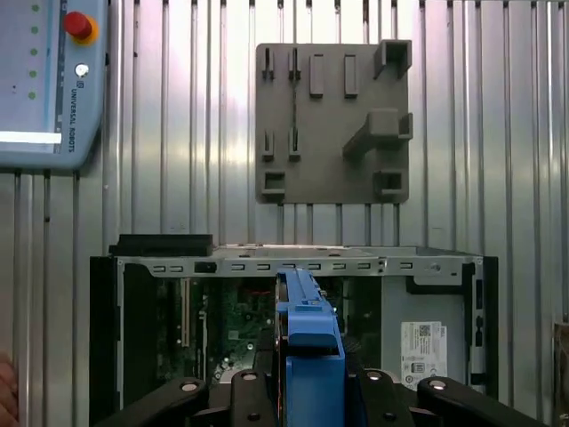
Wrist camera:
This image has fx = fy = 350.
The camera sees the point at (430,206) at a depth of 0.49 m.
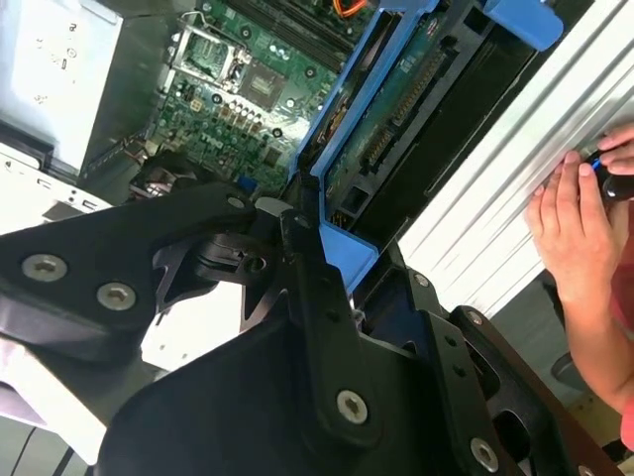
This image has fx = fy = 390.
The camera sees the point at (601,146) at a depth of 0.43 m.
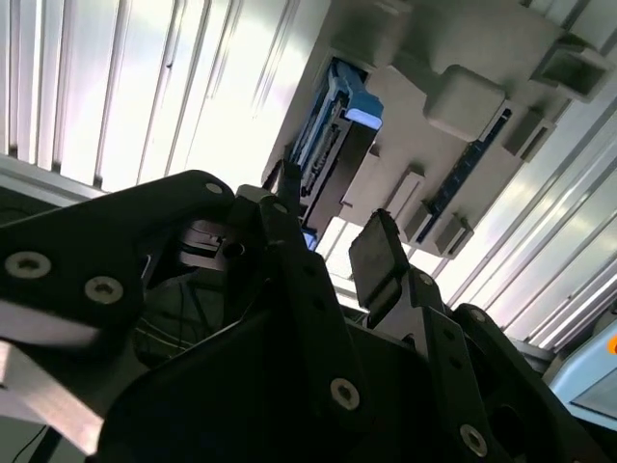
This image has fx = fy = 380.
The camera sees the point at (593,350) at a depth of 0.42 m.
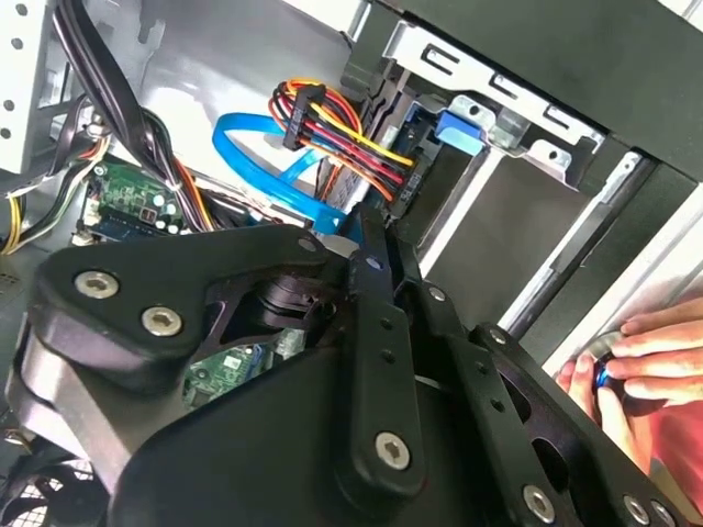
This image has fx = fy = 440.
The camera sees the point at (592,193) at a depth of 0.16 m.
